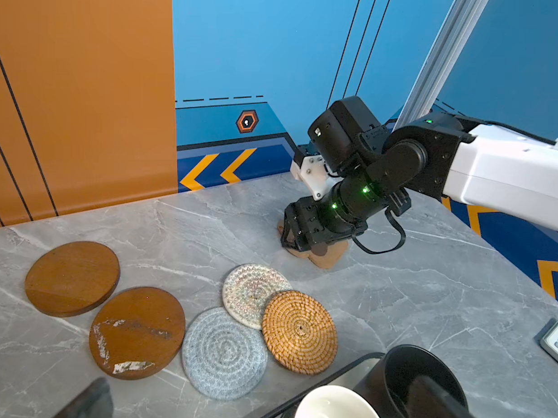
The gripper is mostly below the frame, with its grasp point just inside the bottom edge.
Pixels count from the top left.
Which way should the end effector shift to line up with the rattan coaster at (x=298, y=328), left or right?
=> right
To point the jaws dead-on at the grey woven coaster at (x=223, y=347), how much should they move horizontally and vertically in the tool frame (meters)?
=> left by 0.045m and down by 0.214m
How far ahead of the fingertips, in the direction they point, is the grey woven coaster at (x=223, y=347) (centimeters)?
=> about 21.5cm
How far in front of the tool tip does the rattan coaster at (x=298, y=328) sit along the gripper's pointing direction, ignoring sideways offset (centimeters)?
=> about 24.5cm
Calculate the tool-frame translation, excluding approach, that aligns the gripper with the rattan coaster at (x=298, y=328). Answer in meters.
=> right by 0.052m and down by 0.215m
